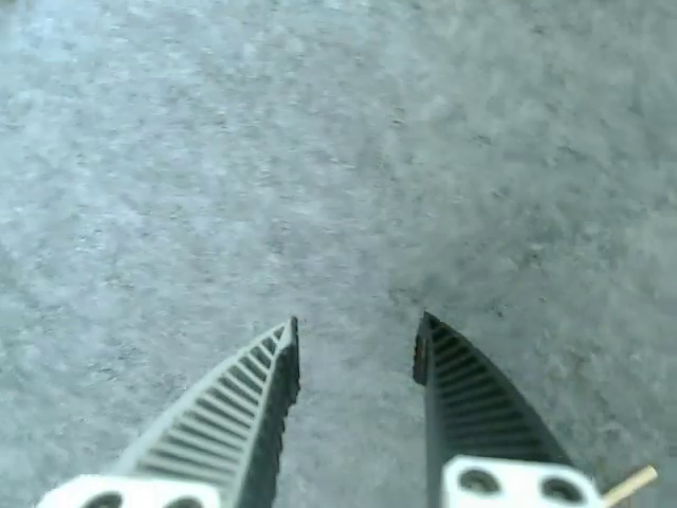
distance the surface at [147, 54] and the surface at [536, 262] Somewhere around 20.5cm.
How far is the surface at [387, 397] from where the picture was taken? Its depth is about 22.6cm.
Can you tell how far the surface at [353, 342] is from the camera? Roughly 22.4cm from the viewpoint.
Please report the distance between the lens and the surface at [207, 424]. Roughly 8.9cm.
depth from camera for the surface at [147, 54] Maybe 21.5cm.
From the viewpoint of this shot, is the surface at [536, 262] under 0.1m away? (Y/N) N
